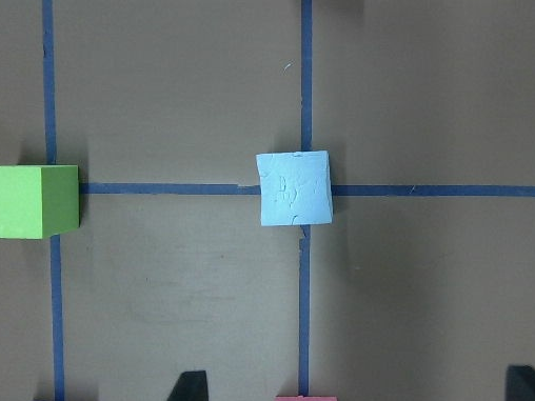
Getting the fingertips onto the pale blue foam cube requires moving 1 inch to the left, 2 inches up and 10 inches forward.
